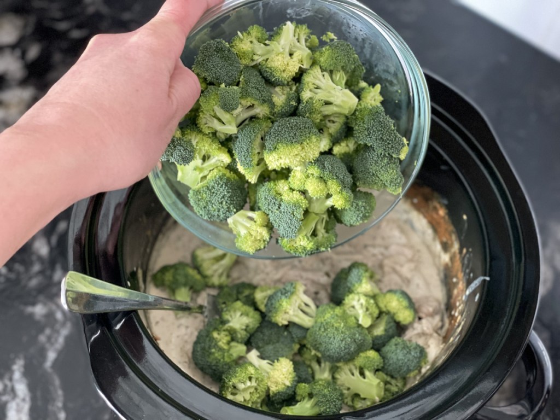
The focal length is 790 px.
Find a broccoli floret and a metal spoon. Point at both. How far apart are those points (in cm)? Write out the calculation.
Broccoli floret: at (324, 183), depth ~ 63.0 cm
Metal spoon: at (120, 298), depth ~ 61.5 cm
Offset across the image ~ 18.3 cm
Depth offset = 63.0 - 61.5 = 1.5 cm
Distance = sqrt(offset across the image**2 + depth offset**2) = sqrt(18.3**2 + 1.5**2) = 18.4 cm
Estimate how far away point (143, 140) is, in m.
0.557
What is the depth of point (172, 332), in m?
0.720
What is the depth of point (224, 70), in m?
0.617
